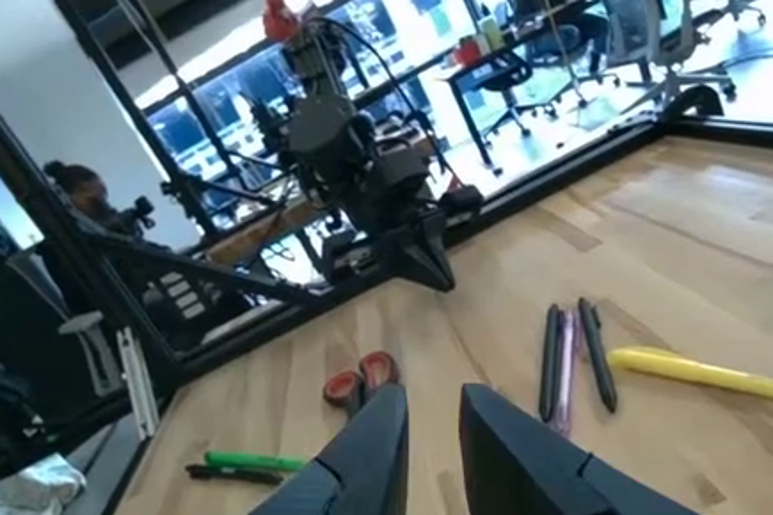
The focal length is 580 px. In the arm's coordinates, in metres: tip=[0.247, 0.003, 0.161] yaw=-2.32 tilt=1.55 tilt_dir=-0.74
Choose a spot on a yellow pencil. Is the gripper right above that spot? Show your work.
Yellow pencil: pixel (651, 361)
Spot straight below the gripper: below the picture
Gap right in the picture: about 0.084 m
Gap up in the picture: about 0.235 m
Picture right, in the arm's axes = (cos(yaw), sin(yaw)) = (cos(-2.32), sin(-2.32)) = (-0.681, -0.732)
Picture up, in the arm's axes = (-sin(yaw), cos(yaw)) = (0.732, -0.681)
Move = gap right * picture right + gap up * picture up = 0.084 * (-0.681, -0.732) + 0.235 * (0.732, -0.681) = (0.115, -0.222) m
Target = tip + move = (0.247, 0.003) + (0.115, -0.222) = (0.362, -0.219) m
Length of the move = sqrt(0.115^2 + (-0.222)^2) = 0.250 m
Lined up (within 0.02 m)? 0.250 >= 0.02, so no
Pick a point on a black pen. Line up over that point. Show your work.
Black pen: pixel (589, 313)
Spot straight below the gripper: below the picture
Gap right in the picture: about 0.073 m
Gap up in the picture: about 0.326 m
Picture right, in the arm's axes = (cos(yaw), sin(yaw)) = (cos(-2.32), sin(-2.32)) = (-0.681, -0.732)
Picture up, in the arm's axes = (-sin(yaw), cos(yaw)) = (0.732, -0.681)
Move = gap right * picture right + gap up * picture up = 0.073 * (-0.681, -0.732) + 0.326 * (0.732, -0.681) = (0.189, -0.275) m
Target = tip + move = (0.247, 0.003) + (0.189, -0.275) = (0.436, -0.272) m
Length of the move = sqrt(0.189^2 + (-0.275)^2) = 0.334 m
Already lined up (within 0.02 m)? 0.334 >= 0.02, so no
